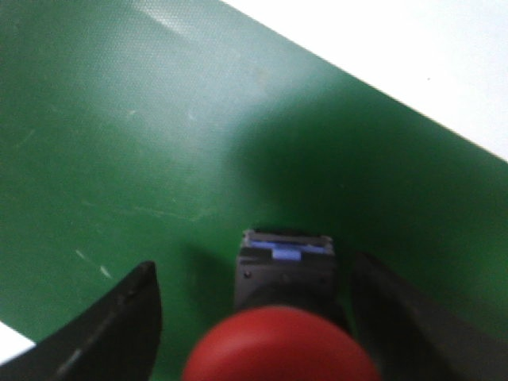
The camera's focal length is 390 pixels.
Straight-line range from the fingertips to the red button at <286, 349>: 0.04 m.
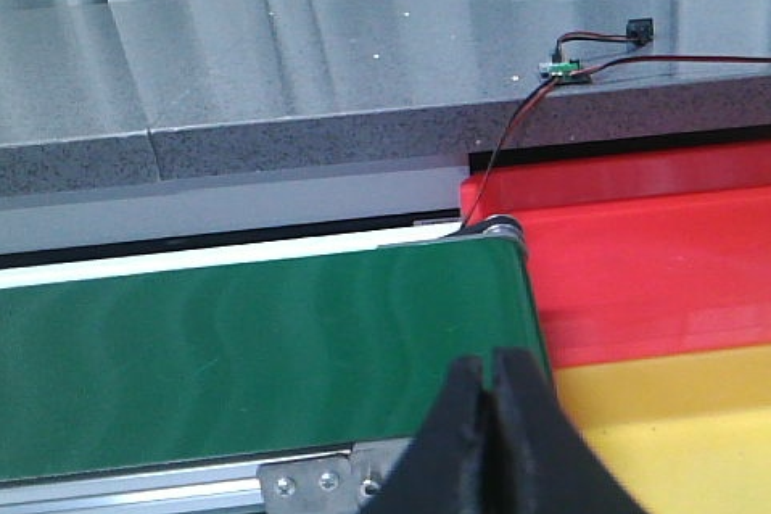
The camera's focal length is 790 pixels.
Straight-line range from the fingertips to the red tray at <729, 252>: 0.44 m.
